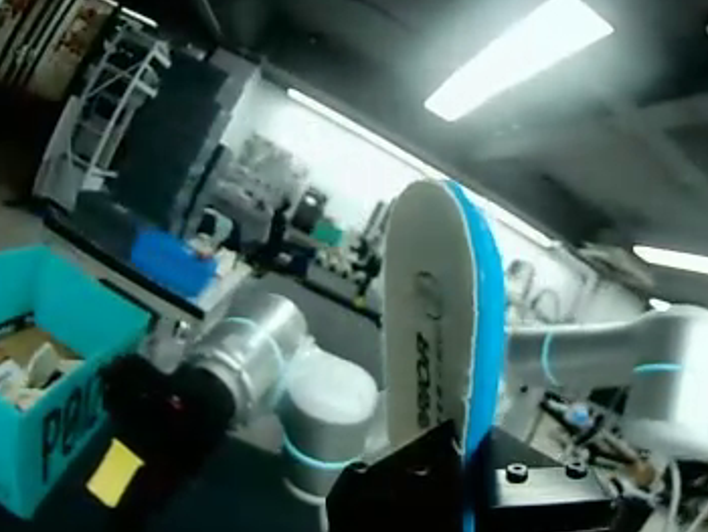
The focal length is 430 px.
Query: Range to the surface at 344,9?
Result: The depth is 3.40 m.
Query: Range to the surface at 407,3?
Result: The depth is 2.85 m.
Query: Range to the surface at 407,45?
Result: The depth is 3.39 m.
